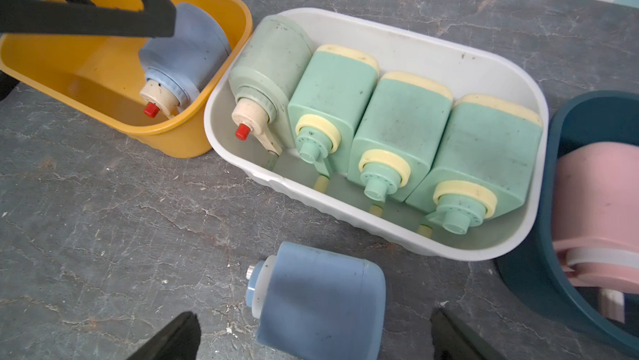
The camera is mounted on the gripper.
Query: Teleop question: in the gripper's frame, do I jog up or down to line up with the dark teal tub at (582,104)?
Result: Move up.
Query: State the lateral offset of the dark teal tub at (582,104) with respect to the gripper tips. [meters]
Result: 0.205 meters right, approximately.
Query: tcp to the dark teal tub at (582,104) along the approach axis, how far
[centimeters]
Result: That'd be 12.8 centimeters.
